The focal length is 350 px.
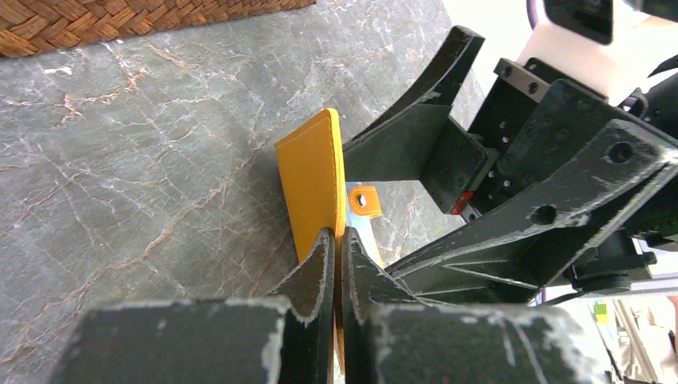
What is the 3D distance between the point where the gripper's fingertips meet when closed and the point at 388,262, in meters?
0.140

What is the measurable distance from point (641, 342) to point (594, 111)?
4.529 feet

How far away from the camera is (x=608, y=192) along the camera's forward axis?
12.1cm

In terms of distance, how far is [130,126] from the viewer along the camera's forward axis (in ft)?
0.529

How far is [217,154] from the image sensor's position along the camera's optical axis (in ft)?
0.627

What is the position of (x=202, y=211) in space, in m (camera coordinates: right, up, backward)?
(-0.072, -0.009, -0.176)

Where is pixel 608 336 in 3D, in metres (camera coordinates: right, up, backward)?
(0.666, -0.361, -0.861)

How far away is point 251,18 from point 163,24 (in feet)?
0.259

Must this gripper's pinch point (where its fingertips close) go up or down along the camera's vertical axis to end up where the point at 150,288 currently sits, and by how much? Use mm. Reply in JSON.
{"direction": "down", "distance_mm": 23}

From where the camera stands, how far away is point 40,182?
5.16 inches

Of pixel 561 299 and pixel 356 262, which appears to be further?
pixel 561 299

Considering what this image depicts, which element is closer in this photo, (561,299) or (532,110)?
(532,110)

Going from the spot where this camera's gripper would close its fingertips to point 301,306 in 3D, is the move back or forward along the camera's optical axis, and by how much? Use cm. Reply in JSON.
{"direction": "back", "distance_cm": 7.7}

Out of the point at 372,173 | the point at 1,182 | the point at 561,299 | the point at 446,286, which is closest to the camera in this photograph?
the point at 1,182

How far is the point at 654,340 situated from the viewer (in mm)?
1113

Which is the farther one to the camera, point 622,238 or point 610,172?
point 622,238

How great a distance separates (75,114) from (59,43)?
2.9cm

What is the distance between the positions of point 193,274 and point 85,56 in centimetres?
11.1

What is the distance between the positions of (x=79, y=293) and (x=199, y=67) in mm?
132

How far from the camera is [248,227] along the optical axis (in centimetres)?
19.3

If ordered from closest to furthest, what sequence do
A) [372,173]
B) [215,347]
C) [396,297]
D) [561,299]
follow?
[215,347] < [396,297] < [372,173] < [561,299]

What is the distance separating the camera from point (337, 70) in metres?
0.304

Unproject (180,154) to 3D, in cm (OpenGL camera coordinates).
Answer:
(-8.4, 1.9, -17.5)

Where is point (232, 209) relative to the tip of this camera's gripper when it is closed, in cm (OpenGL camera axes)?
(-5.9, 1.0, -3.9)

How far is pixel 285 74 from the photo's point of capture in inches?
9.95

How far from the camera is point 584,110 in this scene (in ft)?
0.476
